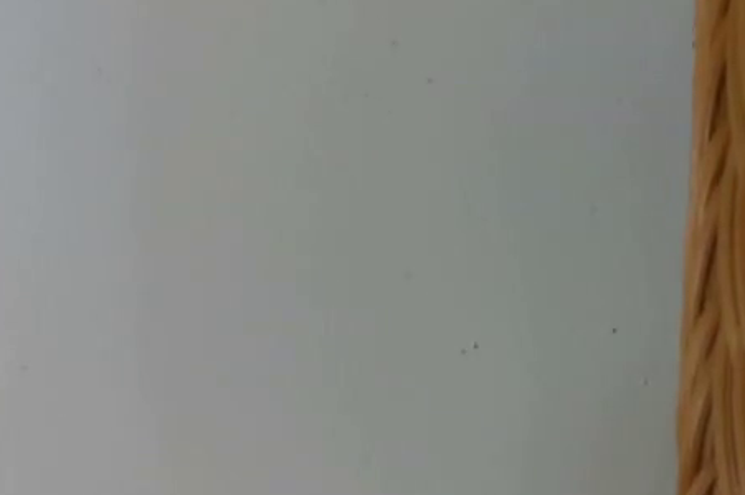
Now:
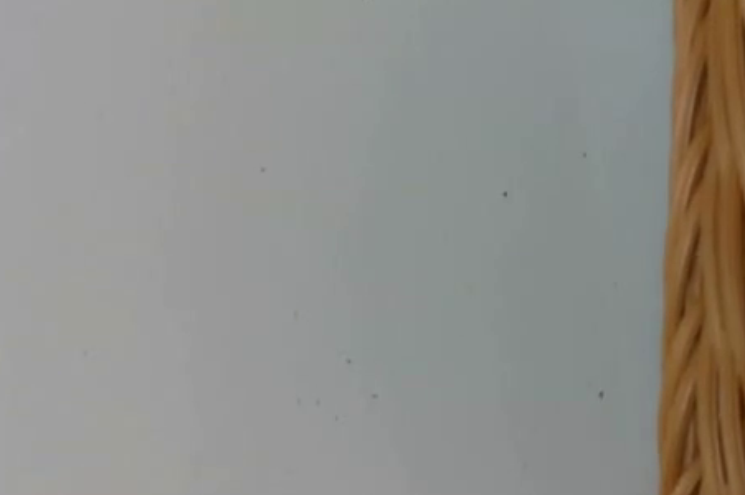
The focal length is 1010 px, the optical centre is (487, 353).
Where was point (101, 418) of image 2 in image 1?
[130, 133]
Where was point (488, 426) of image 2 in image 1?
[562, 89]
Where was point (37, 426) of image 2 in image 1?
[64, 150]
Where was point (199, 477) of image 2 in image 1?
[251, 186]
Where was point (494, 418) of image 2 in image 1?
[568, 79]
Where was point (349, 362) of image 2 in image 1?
[391, 35]
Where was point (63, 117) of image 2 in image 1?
out of view
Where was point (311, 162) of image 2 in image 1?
out of view
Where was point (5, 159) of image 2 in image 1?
out of view
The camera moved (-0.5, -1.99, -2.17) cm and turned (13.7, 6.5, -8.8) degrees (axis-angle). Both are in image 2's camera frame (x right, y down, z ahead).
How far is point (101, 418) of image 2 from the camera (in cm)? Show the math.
Same point in image 1: (130, 133)
Lens distortion: small
Without the rotation = (130, 133) rotated by (-13.7, -6.5, 8.8) degrees = (29, 311)
Parallax in y = 311 - 418 = -107 px
Pixels from centre = 311 - 353 = -42 px
Depth = (focal length × move down - pixels from centre × move ahead) / parallax = (1010 × (-1.99) - (-42) × (-2.17)) / (-107) = (-2009.9 - 91.14) / (-107) = -2101.04 / (-107) = 19.6 cm
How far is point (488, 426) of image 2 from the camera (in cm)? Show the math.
Same point in image 1: (562, 89)
Lens distortion: small
Without the rotation = (562, 89) rotated by (-13.7, -6.5, 8.8) degrees = (467, 341)
Parallax in y = 341 - 426 = -85 px
Pixels from centre = 341 - 353 = -12 px
Depth = (focal length × move down - pixels from centre × move ahead) / parallax = (1010 × (-1.99) - (-12) × (-2.17)) / (-85) = (-2009.9 - 26.04) / (-85) = -2035.94 / (-85) = 24.0 cm
